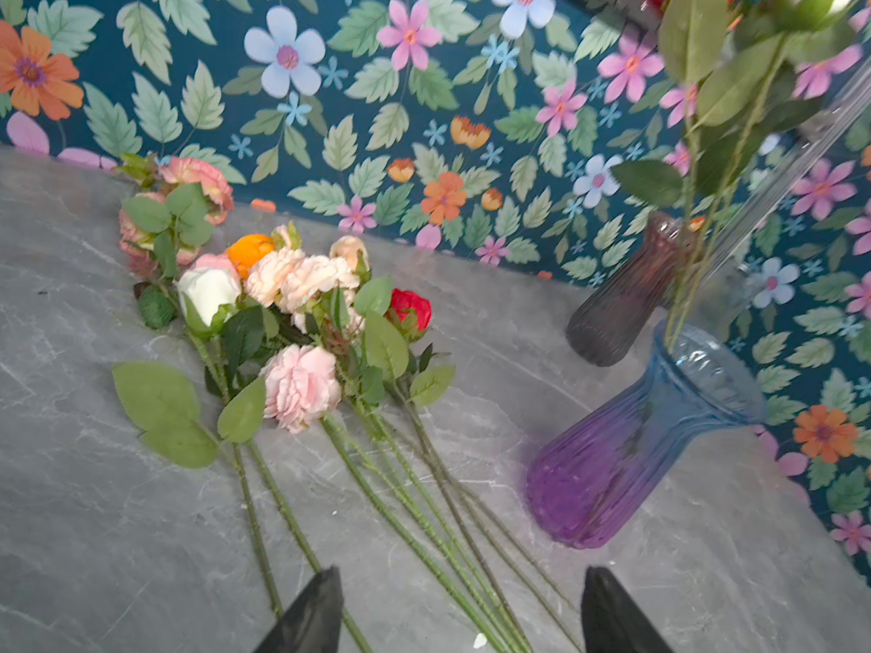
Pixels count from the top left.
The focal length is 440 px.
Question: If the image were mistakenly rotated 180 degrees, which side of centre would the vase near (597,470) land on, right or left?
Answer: left

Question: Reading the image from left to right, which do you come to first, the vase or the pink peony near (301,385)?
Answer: the pink peony

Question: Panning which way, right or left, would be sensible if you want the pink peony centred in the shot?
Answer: left

